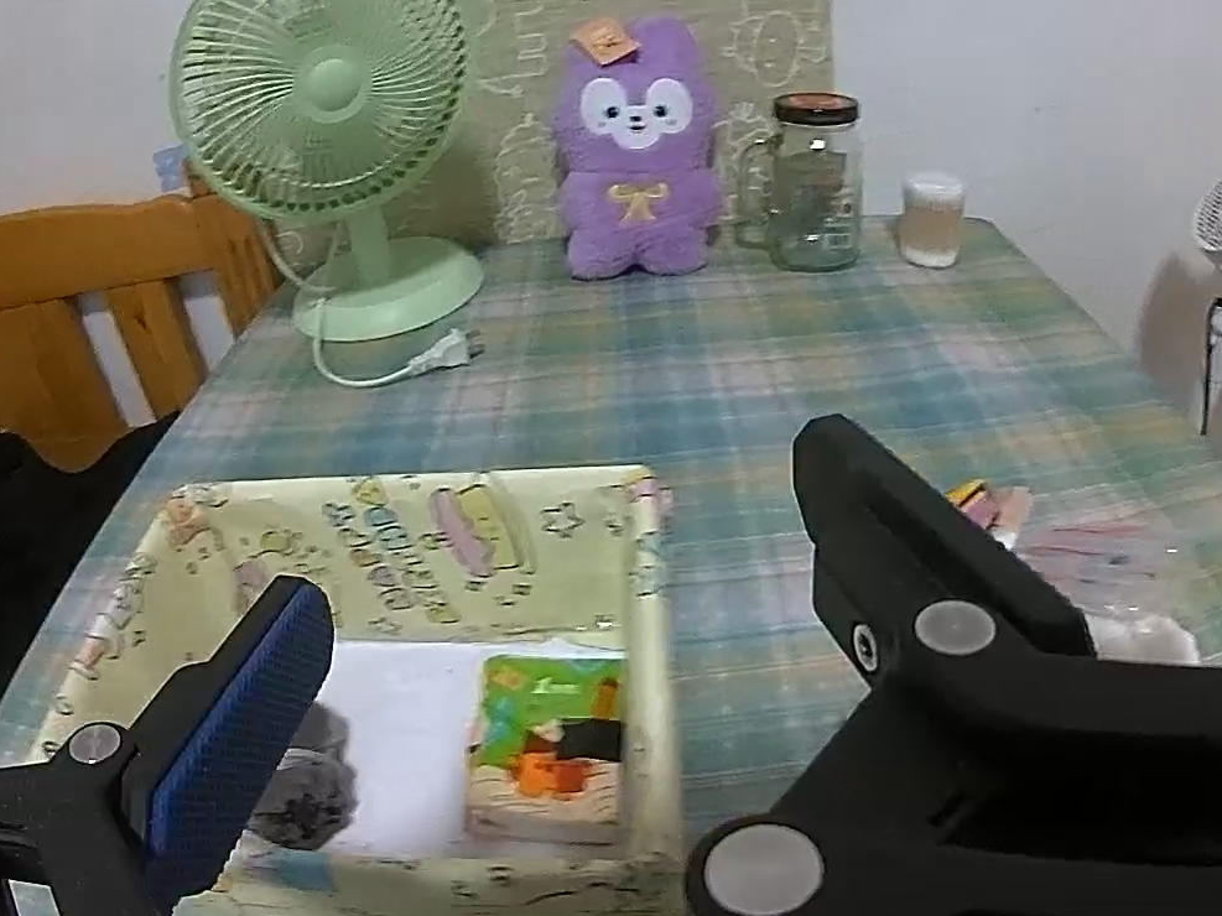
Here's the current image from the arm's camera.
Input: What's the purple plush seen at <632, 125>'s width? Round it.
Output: 0.13 m
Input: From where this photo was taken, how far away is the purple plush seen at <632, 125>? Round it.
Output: 0.60 m
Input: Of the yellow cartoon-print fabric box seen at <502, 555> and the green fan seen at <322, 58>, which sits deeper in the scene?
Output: the green fan
